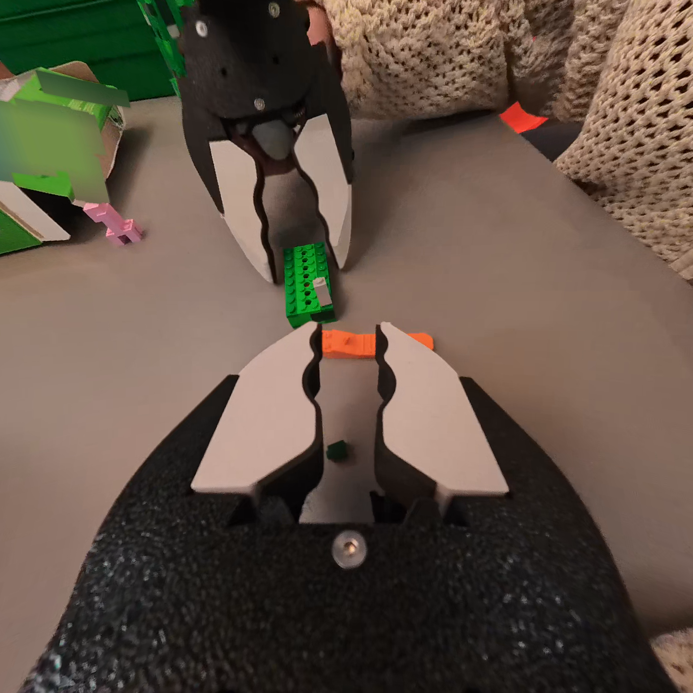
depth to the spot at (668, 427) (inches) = 6
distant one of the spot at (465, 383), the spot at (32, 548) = spot at (32, 548)
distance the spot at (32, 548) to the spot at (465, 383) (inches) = 9
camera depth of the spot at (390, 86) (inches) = 10
